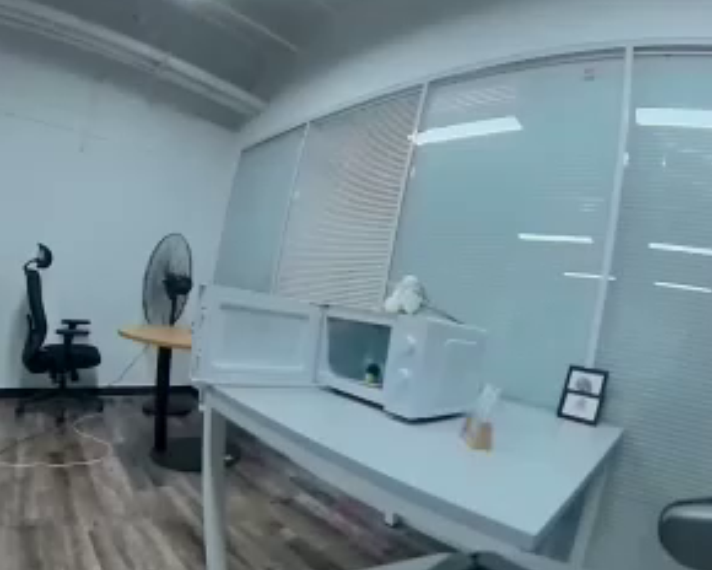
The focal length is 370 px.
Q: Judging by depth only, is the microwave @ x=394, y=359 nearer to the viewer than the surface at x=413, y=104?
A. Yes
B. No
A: A
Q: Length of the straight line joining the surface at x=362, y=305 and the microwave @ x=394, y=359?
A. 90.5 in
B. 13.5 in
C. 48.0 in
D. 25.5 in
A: C
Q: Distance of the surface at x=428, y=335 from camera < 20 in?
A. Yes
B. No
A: B
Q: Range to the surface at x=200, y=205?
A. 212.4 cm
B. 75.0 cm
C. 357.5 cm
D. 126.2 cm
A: C
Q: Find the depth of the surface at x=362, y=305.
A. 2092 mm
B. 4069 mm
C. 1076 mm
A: A
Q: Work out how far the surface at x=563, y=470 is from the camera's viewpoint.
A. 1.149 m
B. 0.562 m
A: B
